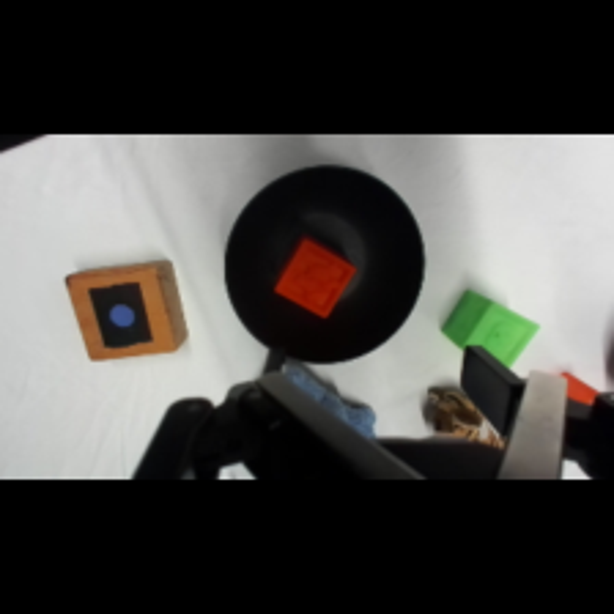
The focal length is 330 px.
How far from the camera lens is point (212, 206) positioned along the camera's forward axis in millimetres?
329

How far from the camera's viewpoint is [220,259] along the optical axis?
34.3 centimetres

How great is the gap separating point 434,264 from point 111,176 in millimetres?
334

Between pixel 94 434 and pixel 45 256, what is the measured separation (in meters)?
0.211

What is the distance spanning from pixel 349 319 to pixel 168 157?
0.775 ft

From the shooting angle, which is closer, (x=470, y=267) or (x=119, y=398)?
(x=470, y=267)

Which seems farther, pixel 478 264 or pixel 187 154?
pixel 478 264

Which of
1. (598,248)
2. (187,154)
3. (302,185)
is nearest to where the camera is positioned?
(302,185)

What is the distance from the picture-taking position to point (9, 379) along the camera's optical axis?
372 mm

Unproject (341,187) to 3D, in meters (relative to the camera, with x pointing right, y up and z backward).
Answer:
(0.030, 0.111, -0.298)

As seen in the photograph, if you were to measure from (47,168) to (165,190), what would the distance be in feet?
0.362

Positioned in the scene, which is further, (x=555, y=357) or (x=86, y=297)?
(x=555, y=357)

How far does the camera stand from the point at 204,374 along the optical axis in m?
0.378

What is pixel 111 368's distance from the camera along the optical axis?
37.3cm

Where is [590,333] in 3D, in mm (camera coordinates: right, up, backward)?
(320, -25, -376)

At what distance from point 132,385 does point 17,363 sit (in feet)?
0.409

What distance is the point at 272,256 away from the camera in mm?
337

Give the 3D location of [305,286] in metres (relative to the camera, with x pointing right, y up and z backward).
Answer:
(-0.002, 0.022, -0.301)

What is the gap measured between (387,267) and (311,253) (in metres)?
0.084

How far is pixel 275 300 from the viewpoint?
0.340 m

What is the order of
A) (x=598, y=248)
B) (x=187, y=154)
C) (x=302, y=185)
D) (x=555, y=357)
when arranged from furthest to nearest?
1. (x=555, y=357)
2. (x=598, y=248)
3. (x=187, y=154)
4. (x=302, y=185)

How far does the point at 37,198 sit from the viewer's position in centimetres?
32.2

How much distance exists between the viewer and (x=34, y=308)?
0.351 metres
